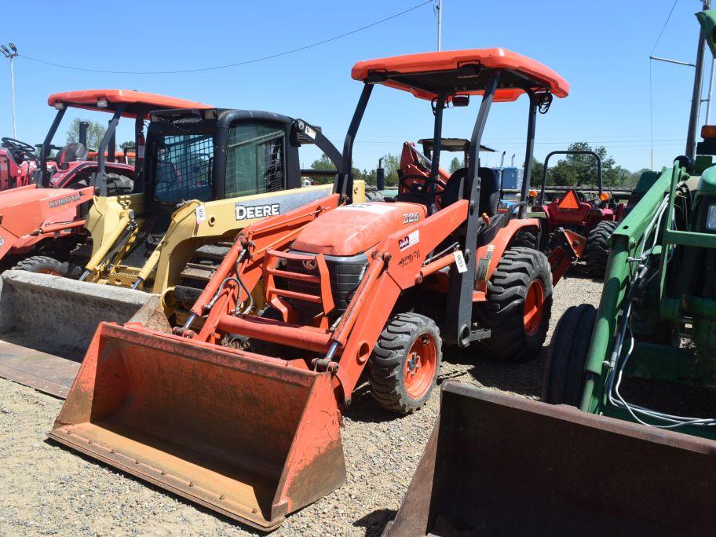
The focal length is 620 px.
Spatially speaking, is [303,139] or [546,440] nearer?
[546,440]

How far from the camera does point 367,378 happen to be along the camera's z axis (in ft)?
13.7

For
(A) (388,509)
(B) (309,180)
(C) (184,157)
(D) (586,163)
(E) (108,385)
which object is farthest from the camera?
(D) (586,163)

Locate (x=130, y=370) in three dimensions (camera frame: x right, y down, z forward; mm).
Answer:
(-1447, 647, 4009)

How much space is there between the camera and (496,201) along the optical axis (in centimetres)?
515

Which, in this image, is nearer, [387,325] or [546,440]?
[546,440]

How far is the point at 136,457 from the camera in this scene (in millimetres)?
3505

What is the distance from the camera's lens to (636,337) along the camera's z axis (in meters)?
3.78

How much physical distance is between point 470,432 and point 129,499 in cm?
179

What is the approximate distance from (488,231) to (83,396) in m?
3.26

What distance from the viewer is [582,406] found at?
2.91 meters

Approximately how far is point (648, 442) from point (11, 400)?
166 inches

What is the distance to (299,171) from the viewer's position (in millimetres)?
7045

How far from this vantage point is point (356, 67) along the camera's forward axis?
515 cm

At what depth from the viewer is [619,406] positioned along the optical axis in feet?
9.87

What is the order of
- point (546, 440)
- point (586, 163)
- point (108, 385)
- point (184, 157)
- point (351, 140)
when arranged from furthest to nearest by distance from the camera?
point (586, 163)
point (184, 157)
point (351, 140)
point (108, 385)
point (546, 440)

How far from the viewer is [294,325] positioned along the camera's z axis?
13.5ft

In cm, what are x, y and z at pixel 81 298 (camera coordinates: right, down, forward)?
(-239, 26, 545)

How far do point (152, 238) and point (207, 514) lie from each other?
4.01 metres

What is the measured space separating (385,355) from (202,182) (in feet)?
11.1

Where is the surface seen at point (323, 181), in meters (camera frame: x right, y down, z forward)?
(-1.01, -2.58, 18.57)

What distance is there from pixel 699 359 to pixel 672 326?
2.45 ft

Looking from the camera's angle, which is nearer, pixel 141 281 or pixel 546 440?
pixel 546 440
